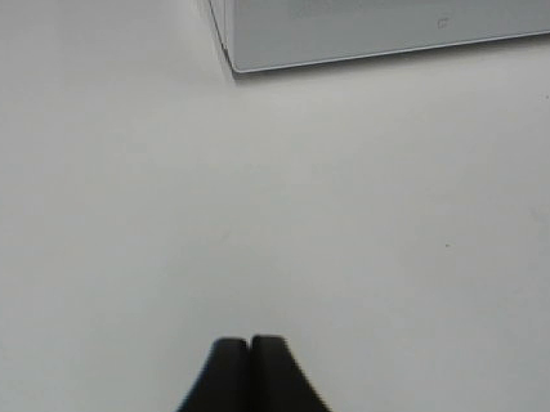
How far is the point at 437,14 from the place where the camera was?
522 millimetres

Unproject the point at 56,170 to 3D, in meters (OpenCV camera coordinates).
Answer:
(-0.163, -0.026, 0.468)

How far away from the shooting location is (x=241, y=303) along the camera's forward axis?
0.402 metres

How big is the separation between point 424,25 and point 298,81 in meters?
0.110

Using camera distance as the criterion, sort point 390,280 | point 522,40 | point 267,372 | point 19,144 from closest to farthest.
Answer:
point 267,372 < point 390,280 < point 19,144 < point 522,40

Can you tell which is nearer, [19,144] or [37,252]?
[37,252]

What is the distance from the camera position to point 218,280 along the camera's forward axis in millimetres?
412

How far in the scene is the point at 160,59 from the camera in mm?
551

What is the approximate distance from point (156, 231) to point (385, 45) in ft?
0.819

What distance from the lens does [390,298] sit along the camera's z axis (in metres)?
0.408

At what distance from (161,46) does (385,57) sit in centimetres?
19.6

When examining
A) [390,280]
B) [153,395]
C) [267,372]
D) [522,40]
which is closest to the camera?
[267,372]

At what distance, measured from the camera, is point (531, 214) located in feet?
1.490

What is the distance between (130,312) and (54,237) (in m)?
0.083

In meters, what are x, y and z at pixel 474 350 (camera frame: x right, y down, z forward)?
(0.119, 0.087, 0.387)

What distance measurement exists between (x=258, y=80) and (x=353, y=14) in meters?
0.093

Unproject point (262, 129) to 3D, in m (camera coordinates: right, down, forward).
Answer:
(-0.010, -0.060, 0.501)

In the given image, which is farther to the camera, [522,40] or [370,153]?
[522,40]

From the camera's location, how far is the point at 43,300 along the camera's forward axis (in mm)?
399

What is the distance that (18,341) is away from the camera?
0.380m

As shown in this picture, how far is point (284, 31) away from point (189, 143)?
0.114 metres

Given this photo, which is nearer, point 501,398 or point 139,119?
point 501,398

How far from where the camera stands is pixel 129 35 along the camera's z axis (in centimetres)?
57.2
